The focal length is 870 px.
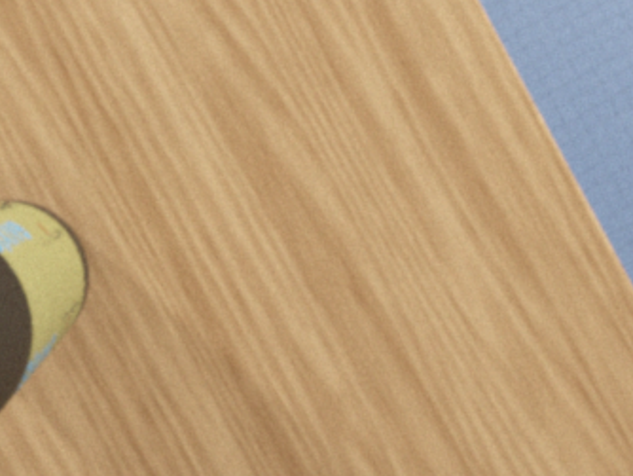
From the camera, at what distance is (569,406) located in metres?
0.356

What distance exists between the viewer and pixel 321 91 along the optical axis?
1.091 feet

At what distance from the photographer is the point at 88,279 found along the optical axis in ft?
1.065

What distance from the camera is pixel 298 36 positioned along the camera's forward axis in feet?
1.082

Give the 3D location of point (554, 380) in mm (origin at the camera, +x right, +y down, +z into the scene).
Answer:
(92, 55, 354)

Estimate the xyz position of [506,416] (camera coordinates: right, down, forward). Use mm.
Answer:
(74, 69, 353)

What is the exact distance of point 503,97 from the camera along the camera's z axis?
0.341 m

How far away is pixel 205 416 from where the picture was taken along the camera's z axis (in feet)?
1.111

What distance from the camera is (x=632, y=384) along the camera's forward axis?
35.8cm

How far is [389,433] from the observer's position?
0.348 metres

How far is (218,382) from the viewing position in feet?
1.109
